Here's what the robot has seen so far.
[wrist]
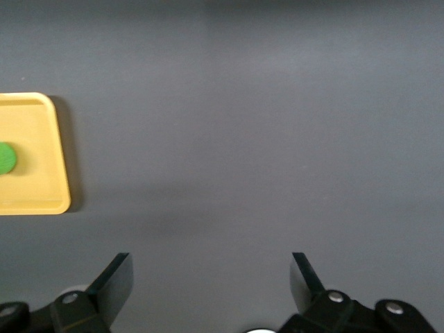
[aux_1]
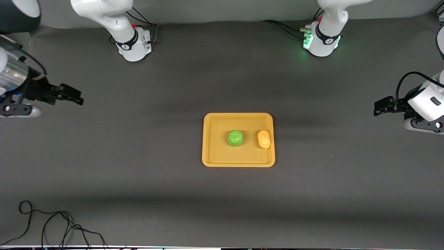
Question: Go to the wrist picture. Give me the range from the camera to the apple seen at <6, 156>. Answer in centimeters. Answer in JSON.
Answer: {"answer_cm": 57.2}

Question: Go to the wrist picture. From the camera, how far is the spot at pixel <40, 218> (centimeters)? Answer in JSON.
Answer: {"answer_cm": 63.4}

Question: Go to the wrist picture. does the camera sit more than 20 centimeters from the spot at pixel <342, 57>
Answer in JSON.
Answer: {"answer": true}

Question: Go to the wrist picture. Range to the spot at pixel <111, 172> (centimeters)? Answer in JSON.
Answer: {"answer_cm": 60.1}

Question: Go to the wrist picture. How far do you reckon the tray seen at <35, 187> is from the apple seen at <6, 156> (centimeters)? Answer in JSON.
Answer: {"answer_cm": 8.7}

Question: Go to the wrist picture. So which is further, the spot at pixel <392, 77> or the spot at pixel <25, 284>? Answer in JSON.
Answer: {"answer": "spot at pixel <25, 284>"}

